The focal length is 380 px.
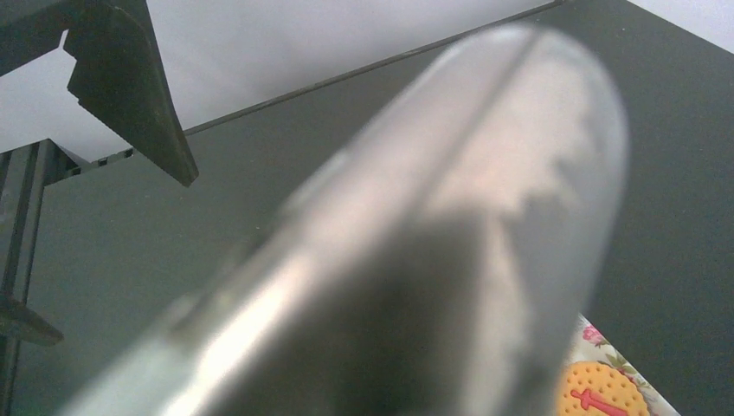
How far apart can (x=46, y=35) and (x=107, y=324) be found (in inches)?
8.69

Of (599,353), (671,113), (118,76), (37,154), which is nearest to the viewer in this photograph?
(118,76)

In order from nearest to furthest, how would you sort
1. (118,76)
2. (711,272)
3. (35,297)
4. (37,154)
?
(118,76), (711,272), (35,297), (37,154)

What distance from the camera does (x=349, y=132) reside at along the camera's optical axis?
38.0 centimetres

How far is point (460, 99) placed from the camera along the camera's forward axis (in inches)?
15.17

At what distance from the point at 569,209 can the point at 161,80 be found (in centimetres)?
29.3

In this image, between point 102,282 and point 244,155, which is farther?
point 244,155

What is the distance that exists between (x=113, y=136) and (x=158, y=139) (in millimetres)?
340

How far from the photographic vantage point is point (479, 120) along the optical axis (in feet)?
1.19

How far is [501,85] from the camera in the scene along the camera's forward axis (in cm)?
39.3

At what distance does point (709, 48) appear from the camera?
0.40 metres

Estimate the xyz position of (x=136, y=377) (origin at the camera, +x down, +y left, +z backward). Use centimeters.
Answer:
(11.6, 15.6, -25.5)

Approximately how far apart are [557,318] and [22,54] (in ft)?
1.01

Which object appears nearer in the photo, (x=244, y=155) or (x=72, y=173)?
(x=244, y=155)

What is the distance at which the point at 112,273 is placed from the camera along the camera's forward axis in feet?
1.02

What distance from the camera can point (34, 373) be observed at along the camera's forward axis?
268 mm

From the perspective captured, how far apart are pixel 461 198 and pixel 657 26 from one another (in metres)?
0.35

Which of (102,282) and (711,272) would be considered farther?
(102,282)

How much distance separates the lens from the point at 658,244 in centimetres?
27.3

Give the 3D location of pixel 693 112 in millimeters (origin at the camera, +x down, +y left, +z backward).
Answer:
(-91, -310, -347)

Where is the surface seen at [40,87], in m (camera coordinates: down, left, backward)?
(-0.127, 0.337, -0.387)

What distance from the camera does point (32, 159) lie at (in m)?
0.41

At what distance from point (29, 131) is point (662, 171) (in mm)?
635
